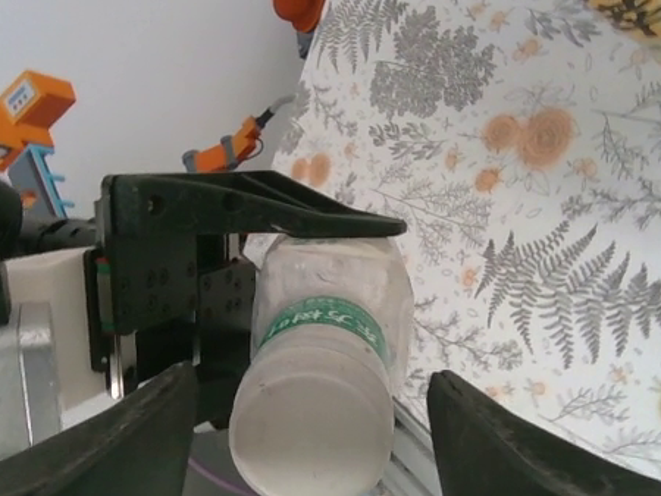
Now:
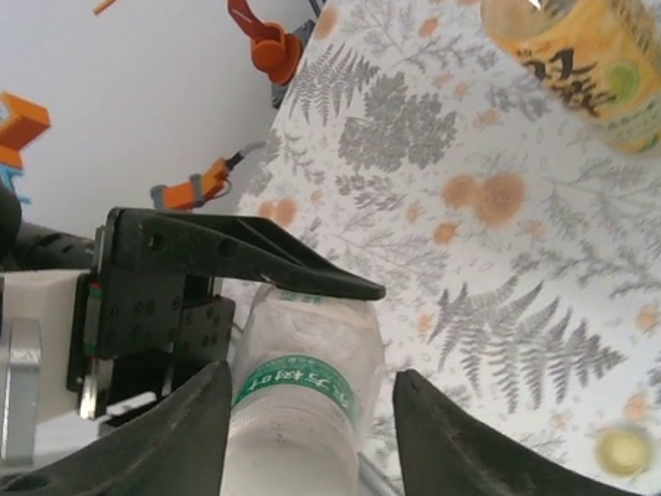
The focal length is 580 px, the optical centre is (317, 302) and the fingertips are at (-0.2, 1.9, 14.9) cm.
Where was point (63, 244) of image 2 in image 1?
[70, 228]
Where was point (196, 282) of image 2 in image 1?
[208, 244]
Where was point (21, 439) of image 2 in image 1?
[45, 423]
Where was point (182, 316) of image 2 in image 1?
[200, 282]
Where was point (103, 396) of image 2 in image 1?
[131, 374]
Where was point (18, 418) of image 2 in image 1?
[39, 402]
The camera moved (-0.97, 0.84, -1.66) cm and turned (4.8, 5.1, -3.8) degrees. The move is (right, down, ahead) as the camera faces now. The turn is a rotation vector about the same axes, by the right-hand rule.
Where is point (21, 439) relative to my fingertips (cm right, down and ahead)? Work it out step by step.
In image 1: (45, 423)
Lens distortion: small
Corrected for the turn = (45, 423) rotated by (-4.8, -5.1, 3.8) degrees = (-37, 460)
Parallax in x = -37 - 21 = -58 px
Pixels from centre = -37 - 317 = -354 px
Depth = (focal length · move right - pixels from centre · move ahead) / parallax = (580 · (-0.97) - (-354) · (-1.66)) / (-58) = (-562.6 - 587.64) / (-58) = -1150.24 / (-58) = 19.8 cm
Right of the camera = (x - centre x) · depth / focal length = (21 - 317) · 19.8 / 580 = -10.1 cm
Down from the camera = (y - centre y) · depth / focal length = (439 - 302) · 19.8 / 580 = 4.7 cm
From the fingertips = (right, down, depth) - fingertips = (-10.1, 4.7, 19.8) - (-0.2, 1.9, 14.9) = (-9.9, 2.8, 4.9) cm
Between the fingers? no
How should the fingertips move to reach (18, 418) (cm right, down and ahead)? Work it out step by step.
In image 1: (39, 402)
Lens distortion: small
Corrected for the turn = (39, 402) rotated by (-4.8, -5.1, 3.8) degrees = (-41, 437)
Parallax in x = -41 - 18 = -59 px
Pixels from centre = -41 - 317 = -358 px
Depth = (focal length · move right - pixels from centre · move ahead) / parallax = (580 · (-0.97) - (-358) · (-1.66)) / (-59) = (-562.6 - 594.28) / (-59) = -1156.88 / (-59) = 19.6 cm
Right of the camera ≈ -10.2 cm
Down from the camera ≈ 4.0 cm
From the fingertips = (right, down, depth) - fingertips = (-10.2, 4.0, 19.6) - (-0.2, 1.9, 14.9) = (-10.0, 2.1, 4.7) cm
Between the fingers? no
